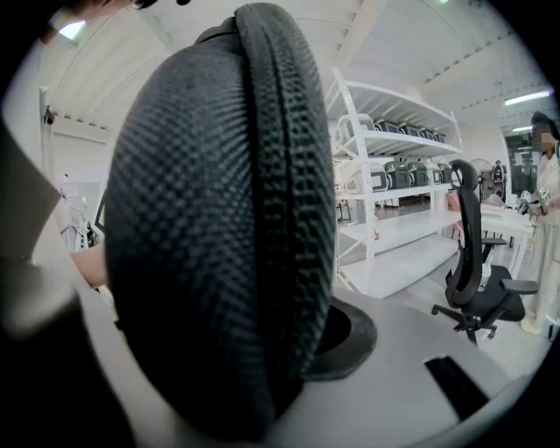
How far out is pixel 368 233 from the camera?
0.798 metres

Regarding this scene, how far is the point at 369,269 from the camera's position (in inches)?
33.10

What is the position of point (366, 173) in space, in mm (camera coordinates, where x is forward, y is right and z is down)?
(732, 551, -298)

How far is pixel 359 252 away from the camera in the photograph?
4.889 feet

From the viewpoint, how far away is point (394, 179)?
0.900 meters

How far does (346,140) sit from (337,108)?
0.454 meters

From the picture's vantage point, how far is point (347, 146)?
90.5cm

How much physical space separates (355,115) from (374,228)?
2.575 ft

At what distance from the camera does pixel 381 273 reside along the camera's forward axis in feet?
3.591

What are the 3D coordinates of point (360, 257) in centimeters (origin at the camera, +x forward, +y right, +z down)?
(148.5, 101.1, 47.6)

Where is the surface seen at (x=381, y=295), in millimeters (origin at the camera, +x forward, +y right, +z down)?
(890, 880, 658)

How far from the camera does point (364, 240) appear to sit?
0.913 meters

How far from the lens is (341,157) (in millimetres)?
1264

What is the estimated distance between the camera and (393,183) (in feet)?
2.995

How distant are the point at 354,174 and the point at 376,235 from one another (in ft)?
1.650
